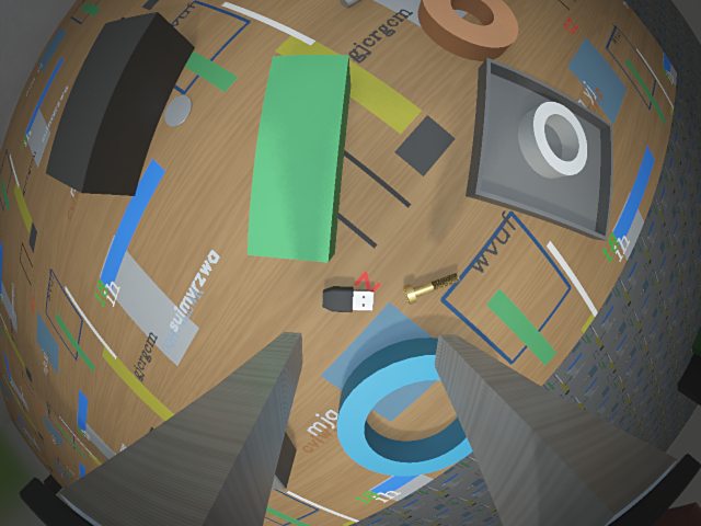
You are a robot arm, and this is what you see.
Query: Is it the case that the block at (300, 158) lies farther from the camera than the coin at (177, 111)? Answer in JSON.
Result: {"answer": false}
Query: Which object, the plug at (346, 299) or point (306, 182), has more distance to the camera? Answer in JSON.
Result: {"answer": "plug at (346, 299)"}
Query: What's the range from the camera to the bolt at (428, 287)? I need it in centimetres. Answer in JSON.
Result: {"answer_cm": 15}
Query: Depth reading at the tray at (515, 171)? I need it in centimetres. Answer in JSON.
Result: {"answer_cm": 15}
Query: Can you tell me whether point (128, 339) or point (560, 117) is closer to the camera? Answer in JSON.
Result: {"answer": "point (560, 117)"}
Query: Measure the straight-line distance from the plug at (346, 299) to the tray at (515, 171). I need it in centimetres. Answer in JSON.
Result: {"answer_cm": 13}
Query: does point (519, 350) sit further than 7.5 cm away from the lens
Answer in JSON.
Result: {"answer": true}
